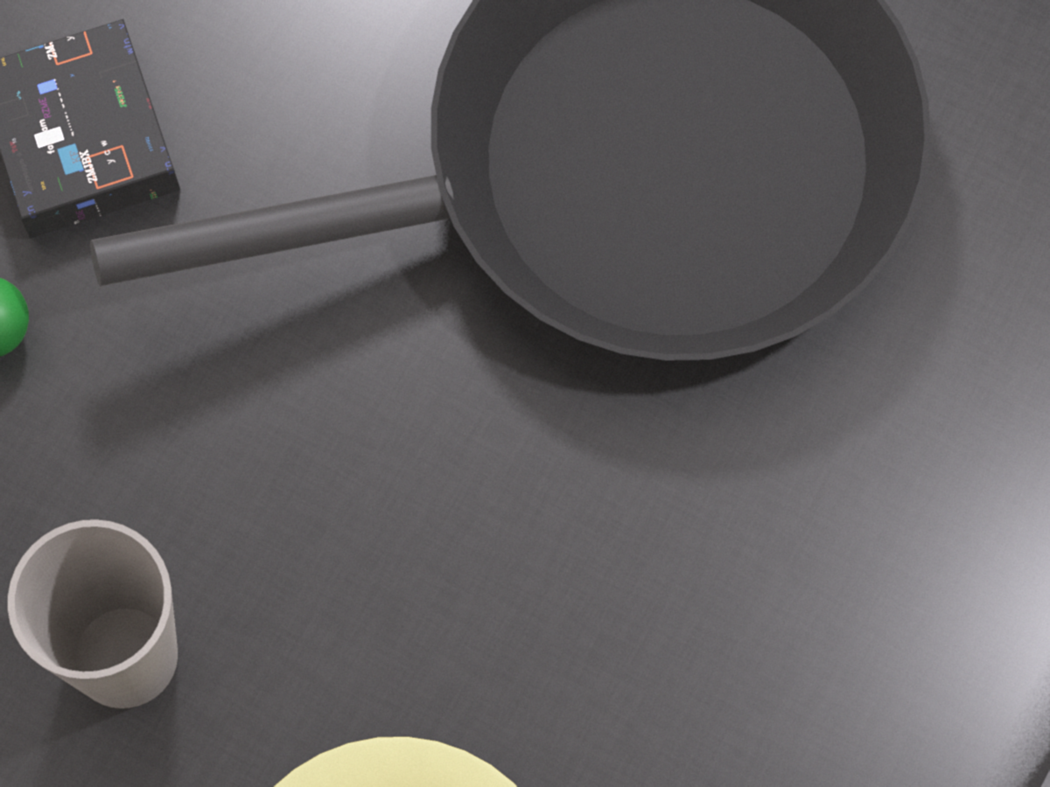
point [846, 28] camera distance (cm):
145
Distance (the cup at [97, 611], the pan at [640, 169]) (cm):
34
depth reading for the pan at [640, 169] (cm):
145
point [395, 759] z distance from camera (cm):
135
